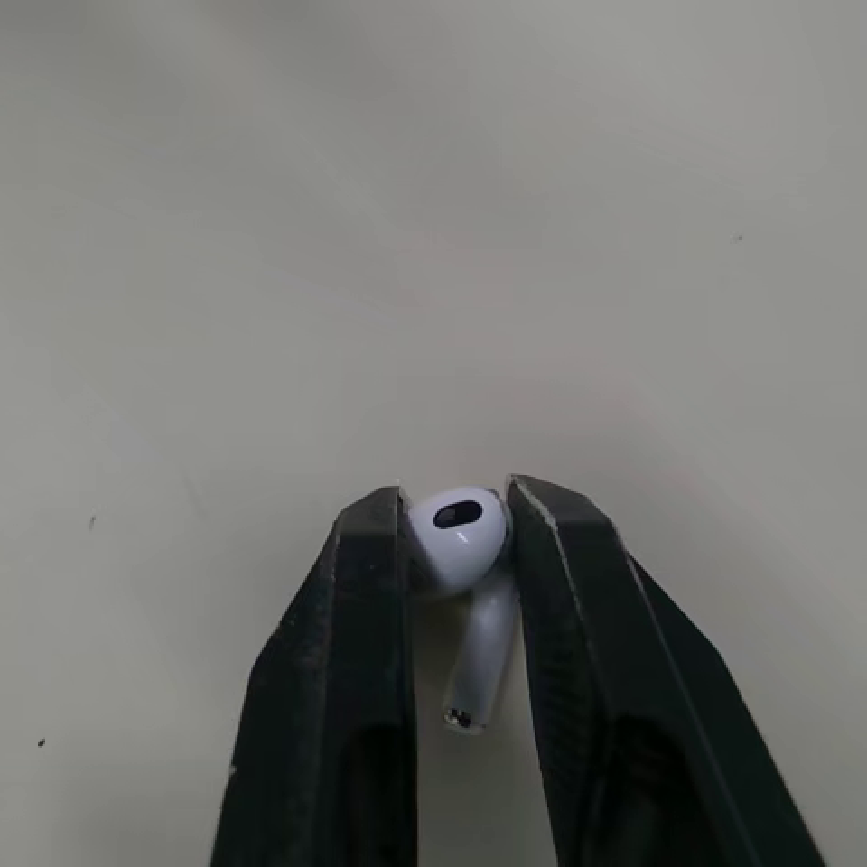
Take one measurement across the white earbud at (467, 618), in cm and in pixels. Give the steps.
Actual span: about 3.1 cm
Opposite edges: (454, 490), (480, 731)
Apparent span = sqrt((480 - 454)^2 + (731 - 490)^2) = 242 px
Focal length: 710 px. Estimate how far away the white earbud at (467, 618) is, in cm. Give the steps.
Depth = focal length * actual span / apparent span = 710 * 3.1 / 242 = 9.1 cm
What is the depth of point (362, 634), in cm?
6.6
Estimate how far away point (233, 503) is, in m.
0.106
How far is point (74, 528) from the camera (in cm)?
10.8
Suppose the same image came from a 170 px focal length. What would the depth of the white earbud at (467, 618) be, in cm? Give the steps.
Depth = focal length * actual span / apparent span = 170 * 3.1 / 242 = 2.2 cm
